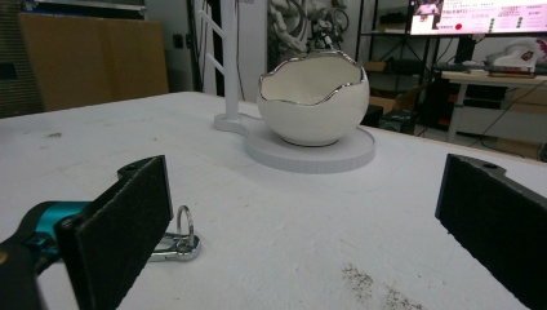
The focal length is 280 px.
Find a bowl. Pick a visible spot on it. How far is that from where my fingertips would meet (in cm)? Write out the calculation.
Where the fingertips would meet: pixel (295, 171), depth ≈ 11.2 cm
Bowl: pixel (330, 82), depth ≈ 35.9 cm
Forward = object depth − fingertip depth = 35.9 − 11.2 = 24.7 cm
Right of the fingertips ≈ 6.5 cm
Down from the fingertips ≈ -10.0 cm
Total distance = √(forward² + right² + down²) = √(24.7² + 6.5² + (-10.0)²) = 27.4 cm
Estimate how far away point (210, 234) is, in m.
0.204
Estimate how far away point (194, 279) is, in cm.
16.6
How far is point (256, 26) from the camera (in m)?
2.218
